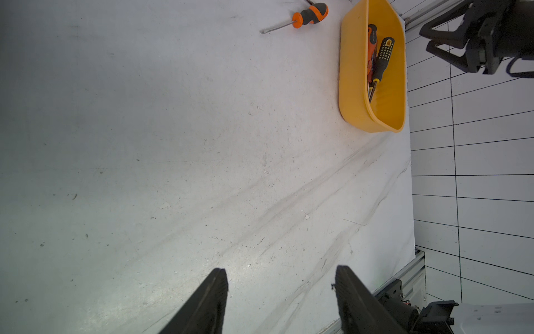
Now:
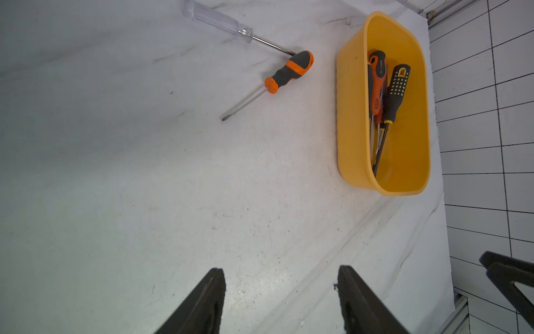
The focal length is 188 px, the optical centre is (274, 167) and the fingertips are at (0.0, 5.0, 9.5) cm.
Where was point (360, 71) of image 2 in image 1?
[362, 28]
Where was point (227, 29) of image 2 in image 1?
out of view
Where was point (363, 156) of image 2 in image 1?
[362, 91]
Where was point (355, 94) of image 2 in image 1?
[356, 44]
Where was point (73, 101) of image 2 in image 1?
out of view
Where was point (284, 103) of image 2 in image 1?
[303, 40]
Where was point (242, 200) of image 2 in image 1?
[270, 101]
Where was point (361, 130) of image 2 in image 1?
[361, 74]
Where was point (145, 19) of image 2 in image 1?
out of view
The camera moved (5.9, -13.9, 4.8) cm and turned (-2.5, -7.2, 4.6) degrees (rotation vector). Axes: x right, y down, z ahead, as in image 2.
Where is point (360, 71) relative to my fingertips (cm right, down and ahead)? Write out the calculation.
In image 1: (362, 28)
Lens distortion: small
Corrected for the turn = (362, 28) rotated by (2.5, 7.2, -4.6) degrees = (383, -4)
Shift in y = -4 - 71 = -75 px
Pixels from centre = -4 - 167 = -171 px
Depth = (focal length * move down - pixels from centre * move ahead) / shift = (188 * (-13.9) - (-171) * 4.8) / (-75) = (-2613.2 - (-820.8)) / (-75) = -1792.4 / (-75) = 23.9 cm
Right of the camera: about 10.9 cm
Down from the camera: about -11.5 cm
From the fingertips = (right, down, depth) - fingertips = (10.9, -11.5, 23.9) - (0.0, 5.0, 9.5) = (10.9, -16.5, 14.4) cm
Between the fingers? no
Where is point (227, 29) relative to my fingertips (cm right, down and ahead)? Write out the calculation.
In image 1: out of view, so can't triangulate
Depth: about 21.5 cm
Right of the camera: about -5.3 cm
Down from the camera: about -14.8 cm
From the fingertips = (right, down, depth) - fingertips = (-5.3, -14.8, 21.5) - (0.0, 5.0, 9.5) = (-5.3, -19.8, 12.0) cm
Between the fingers? no
